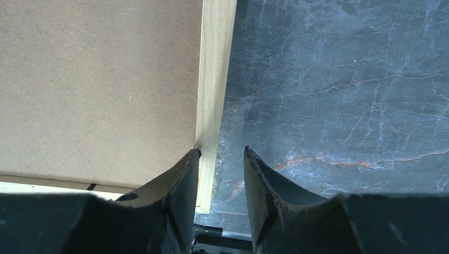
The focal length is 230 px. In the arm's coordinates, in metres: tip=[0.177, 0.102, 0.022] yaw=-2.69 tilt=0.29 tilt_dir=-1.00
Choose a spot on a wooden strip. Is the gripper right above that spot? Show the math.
Wooden strip: pixel (214, 34)
Going straight down, the gripper lands at: (221, 147)
Gap right in the picture ≈ -0.003 m
Gap up in the picture ≈ 0.072 m
Picture right, in the arm's axes = (cos(yaw), sin(yaw)) = (cos(-2.69), sin(-2.69)) = (-0.900, -0.436)
Picture up, in the arm's axes = (-sin(yaw), cos(yaw)) = (0.436, -0.900)
Move = gap right × picture right + gap up × picture up = -0.003 × (-0.900, -0.436) + 0.072 × (0.436, -0.900) = (0.034, -0.063) m
Goal = tip + move = (0.177, 0.102) + (0.034, -0.063) = (0.211, 0.039) m
Distance to move = √(0.034² + (-0.063)²) = 0.072 m
Lined up (within 0.02 m)? 0.072 ≥ 0.02, so no
